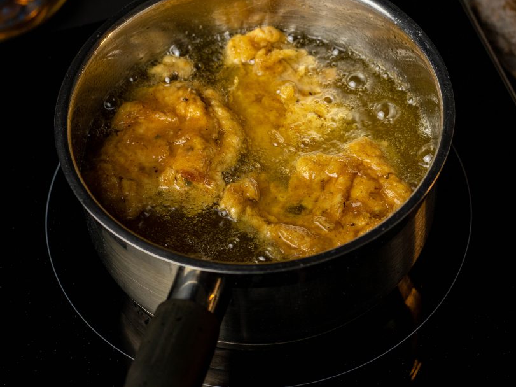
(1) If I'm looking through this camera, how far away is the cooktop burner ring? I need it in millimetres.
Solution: 505
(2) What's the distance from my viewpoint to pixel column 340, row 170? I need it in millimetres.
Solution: 494
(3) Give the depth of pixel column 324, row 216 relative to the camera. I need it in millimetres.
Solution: 481
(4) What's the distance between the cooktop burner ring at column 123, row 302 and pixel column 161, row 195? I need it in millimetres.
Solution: 59
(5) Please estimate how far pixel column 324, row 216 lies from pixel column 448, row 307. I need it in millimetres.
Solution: 81
